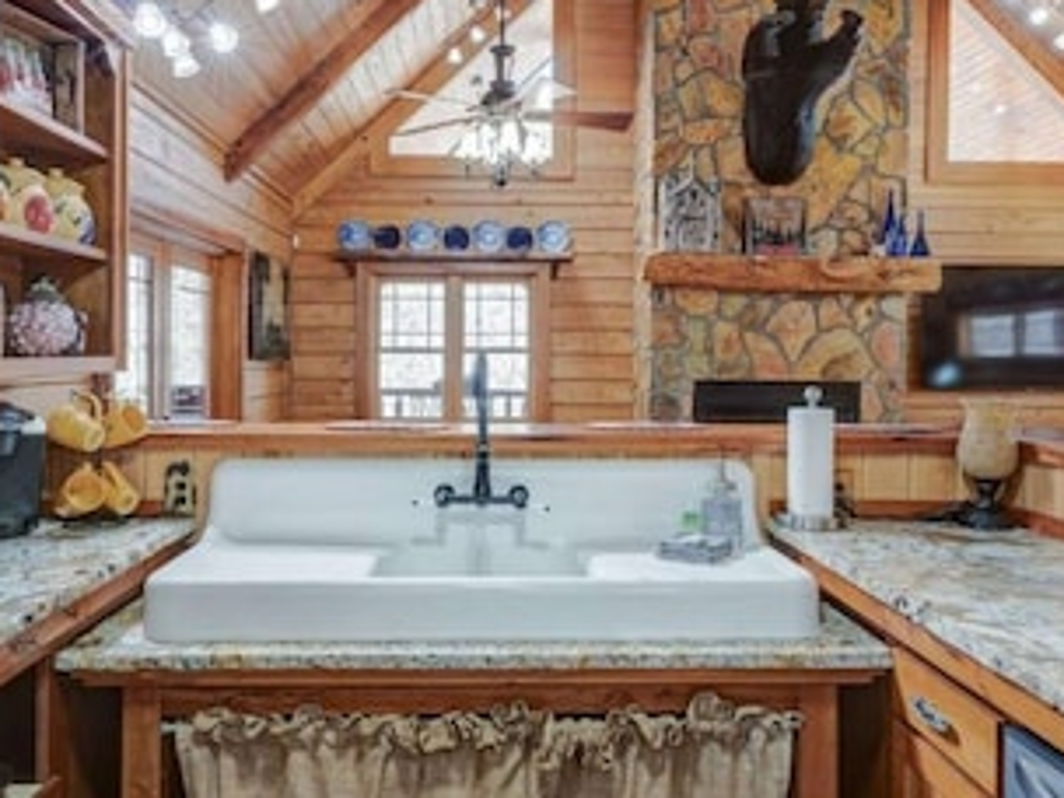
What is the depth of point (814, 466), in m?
2.24
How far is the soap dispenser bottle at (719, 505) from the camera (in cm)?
221.3
